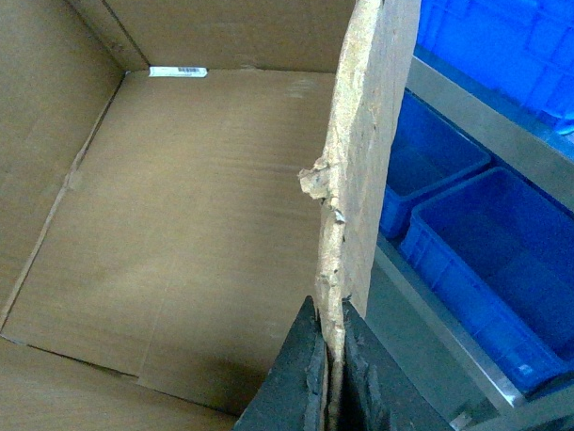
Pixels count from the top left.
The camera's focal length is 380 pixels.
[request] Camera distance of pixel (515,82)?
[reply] 53.7 cm
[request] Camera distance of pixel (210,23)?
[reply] 33.1 cm
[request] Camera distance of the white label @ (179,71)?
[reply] 39.6 cm
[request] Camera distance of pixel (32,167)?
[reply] 32.9 cm
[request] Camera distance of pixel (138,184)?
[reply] 34.8 cm
